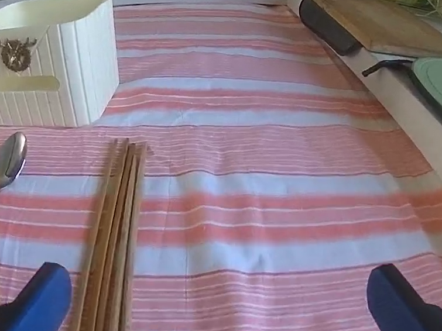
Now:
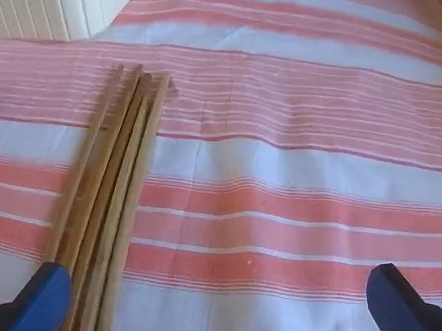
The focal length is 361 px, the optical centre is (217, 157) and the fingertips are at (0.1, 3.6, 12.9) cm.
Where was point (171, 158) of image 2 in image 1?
[154, 186]
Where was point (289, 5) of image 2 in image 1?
[220, 90]
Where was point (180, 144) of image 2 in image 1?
[159, 179]
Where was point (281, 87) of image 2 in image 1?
[215, 143]
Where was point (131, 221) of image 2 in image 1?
[137, 219]
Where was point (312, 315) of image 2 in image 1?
[244, 252]
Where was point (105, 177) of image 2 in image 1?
[118, 199]
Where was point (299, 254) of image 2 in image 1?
[233, 224]
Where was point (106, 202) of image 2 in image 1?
[121, 211]
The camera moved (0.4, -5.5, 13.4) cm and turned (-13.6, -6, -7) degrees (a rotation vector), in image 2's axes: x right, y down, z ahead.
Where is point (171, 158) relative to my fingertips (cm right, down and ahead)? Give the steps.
In image 1: (154, 186)
Lens distortion: small
Corrected for the turn = (154, 186) rotated by (13.6, 6, 7) degrees = (194, 94)
Shift in y = 94 − 158 = -64 px
Pixels from centre = 94 − 157 = -63 px
Depth = (focal length × move down − pixels from centre × move ahead) / shift = (361 × (-5.5) − (-63) × 13.4) / (-64) = (-1985.5 − (-844.2)) / (-64) = -1141.3 / (-64) = 17.8 cm
Right of the camera = (x − centre x) × depth / focal length = (171 − 217) × 17.8 / 361 = -2.3 cm
Down from the camera = (y − centre y) × depth / focal length = (158 − 157) × 17.8 / 361 = 0.0 cm
Offset = (right, down, depth) − fingertips = (-2.3, 0.0, 17.8) − (0.1, 3.6, 12.9) = (-2.4, -3.6, 4.9) cm
Would the fingertips close on that exact spot? no
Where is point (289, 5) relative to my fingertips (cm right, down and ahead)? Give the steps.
In image 1: (220, 90)
Lens distortion: too large to triangulate
Depth ≈ 28.5 cm
Right of the camera ≈ 6.2 cm
Down from the camera ≈ -13.1 cm
Offset = (right, down, depth) − fingertips = (6.2, -13.1, 28.5) − (0.1, 3.6, 12.9) = (6.1, -16.7, 15.6) cm
Would the fingertips close on that exact spot? no
